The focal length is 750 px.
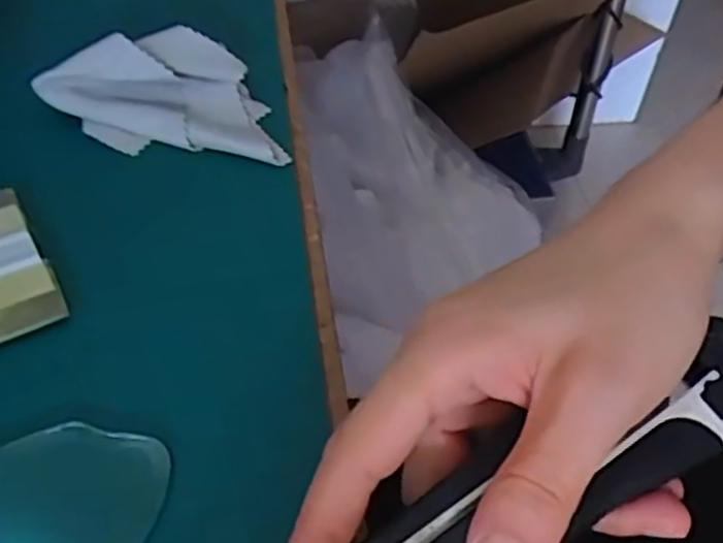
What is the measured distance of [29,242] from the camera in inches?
10.88

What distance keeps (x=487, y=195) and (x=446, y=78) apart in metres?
0.210

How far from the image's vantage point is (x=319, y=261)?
0.285 metres

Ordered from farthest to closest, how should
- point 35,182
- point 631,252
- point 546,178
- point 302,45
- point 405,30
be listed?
point 546,178 → point 302,45 → point 405,30 → point 35,182 → point 631,252

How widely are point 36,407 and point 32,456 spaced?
0.017 m

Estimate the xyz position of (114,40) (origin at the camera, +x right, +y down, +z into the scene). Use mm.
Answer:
(-104, -97, 317)

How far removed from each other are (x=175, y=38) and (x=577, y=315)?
218 mm

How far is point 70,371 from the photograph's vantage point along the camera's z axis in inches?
9.61

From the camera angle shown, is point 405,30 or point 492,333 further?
point 405,30

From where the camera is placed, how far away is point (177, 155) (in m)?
0.324

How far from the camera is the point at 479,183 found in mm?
1053

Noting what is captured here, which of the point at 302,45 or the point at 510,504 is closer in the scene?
the point at 510,504

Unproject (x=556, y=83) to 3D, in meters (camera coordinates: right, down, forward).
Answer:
(0.371, -0.358, 1.433)

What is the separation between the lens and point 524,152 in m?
1.313

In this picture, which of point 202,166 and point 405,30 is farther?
point 405,30

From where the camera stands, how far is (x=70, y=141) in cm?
32.3

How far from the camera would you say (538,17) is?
1.037m

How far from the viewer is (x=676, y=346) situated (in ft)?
0.652

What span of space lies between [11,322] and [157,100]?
0.120 metres

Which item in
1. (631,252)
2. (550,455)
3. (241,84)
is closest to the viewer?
(550,455)

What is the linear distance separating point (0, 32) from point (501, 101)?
0.753 meters

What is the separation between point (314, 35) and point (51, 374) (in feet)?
2.794

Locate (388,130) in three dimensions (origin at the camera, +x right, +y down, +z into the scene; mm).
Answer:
(33, -174, 931)
